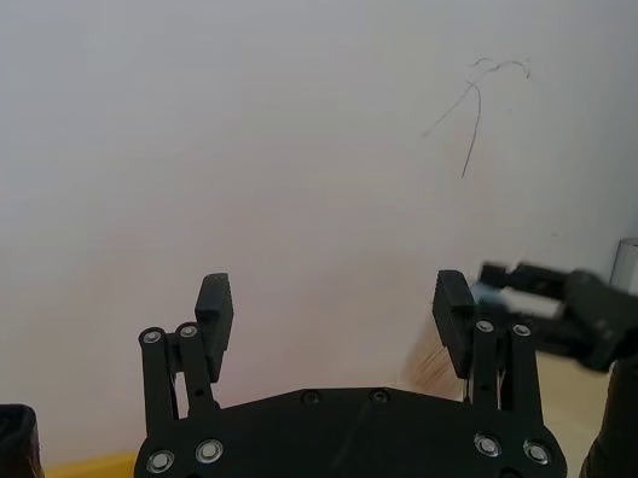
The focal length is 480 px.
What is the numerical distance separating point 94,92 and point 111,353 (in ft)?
0.705

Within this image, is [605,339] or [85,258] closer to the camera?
[605,339]

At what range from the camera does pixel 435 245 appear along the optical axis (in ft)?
1.883

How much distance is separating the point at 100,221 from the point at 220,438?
0.316 meters

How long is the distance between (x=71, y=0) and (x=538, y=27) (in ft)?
1.627

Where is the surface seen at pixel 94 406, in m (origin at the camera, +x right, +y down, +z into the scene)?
(-0.193, 0.144, 0.408)

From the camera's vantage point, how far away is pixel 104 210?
37.9 centimetres

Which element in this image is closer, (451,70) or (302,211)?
(302,211)

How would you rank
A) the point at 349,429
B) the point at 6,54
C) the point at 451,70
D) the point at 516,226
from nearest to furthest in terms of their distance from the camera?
the point at 349,429 → the point at 6,54 → the point at 451,70 → the point at 516,226

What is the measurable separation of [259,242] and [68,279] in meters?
0.164

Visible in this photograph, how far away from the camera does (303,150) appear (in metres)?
0.448

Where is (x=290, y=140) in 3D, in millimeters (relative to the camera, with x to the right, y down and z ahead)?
(-26, -91, 439)

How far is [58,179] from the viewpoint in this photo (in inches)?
14.09

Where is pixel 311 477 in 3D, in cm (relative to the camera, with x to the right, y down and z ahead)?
(-0.2, 5.0, 10.0)

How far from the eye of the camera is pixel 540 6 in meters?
0.550

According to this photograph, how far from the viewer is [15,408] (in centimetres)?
25.7

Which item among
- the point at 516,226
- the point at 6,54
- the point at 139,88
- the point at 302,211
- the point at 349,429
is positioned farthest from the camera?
the point at 516,226

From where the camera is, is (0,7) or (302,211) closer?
(0,7)

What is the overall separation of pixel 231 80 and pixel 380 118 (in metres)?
0.160

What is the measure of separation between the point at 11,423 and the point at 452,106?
481mm

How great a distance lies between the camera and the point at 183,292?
42.9 cm

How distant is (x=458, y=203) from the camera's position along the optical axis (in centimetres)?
57.5

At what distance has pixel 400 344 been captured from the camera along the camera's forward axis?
1.922ft
